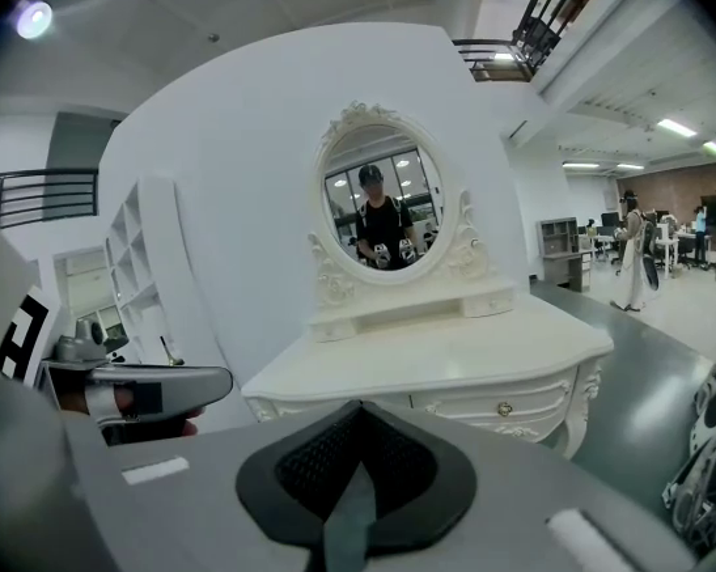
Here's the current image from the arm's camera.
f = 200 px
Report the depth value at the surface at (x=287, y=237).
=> Approximately 811mm.
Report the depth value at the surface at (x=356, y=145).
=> Approximately 692mm.
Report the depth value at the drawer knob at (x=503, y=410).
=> Approximately 301mm.
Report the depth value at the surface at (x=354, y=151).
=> Approximately 706mm.
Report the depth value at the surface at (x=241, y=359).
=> Approximately 1051mm.
